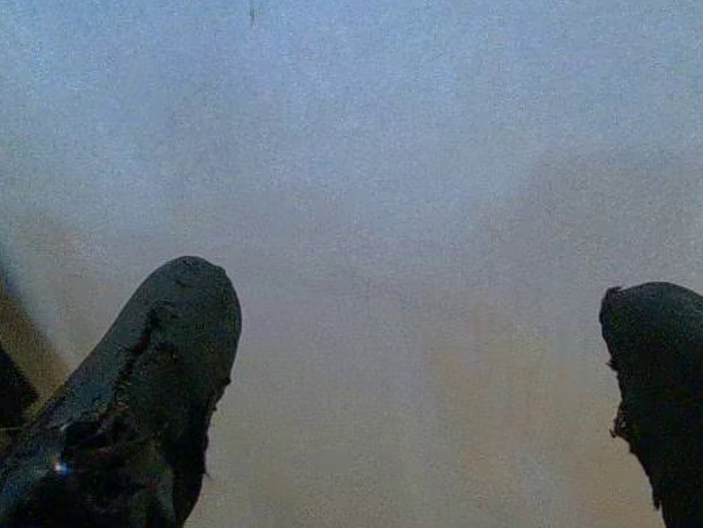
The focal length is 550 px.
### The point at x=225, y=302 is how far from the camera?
The camera is 9.6 centimeters from the point at x=225, y=302.

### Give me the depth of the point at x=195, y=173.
28.2 centimeters, roughly.

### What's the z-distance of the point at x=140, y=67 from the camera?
About 25.4 centimeters.

